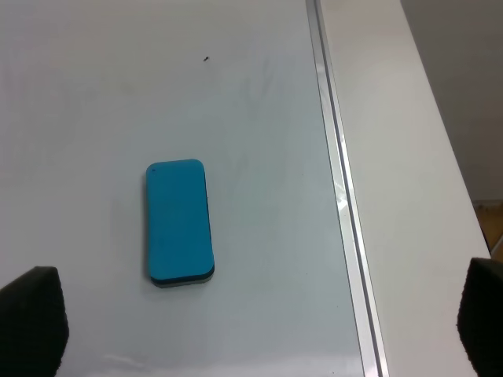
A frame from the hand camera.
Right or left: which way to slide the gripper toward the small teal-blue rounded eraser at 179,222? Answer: The answer is left.
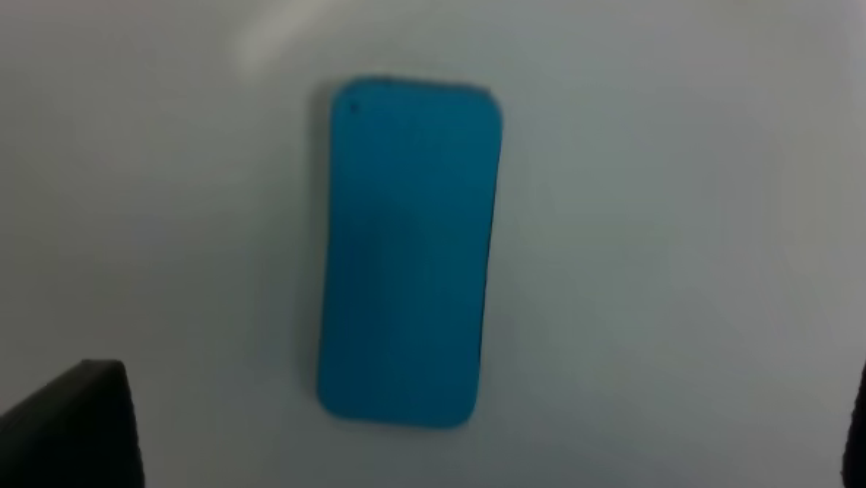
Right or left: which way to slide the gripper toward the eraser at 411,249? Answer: The answer is left.
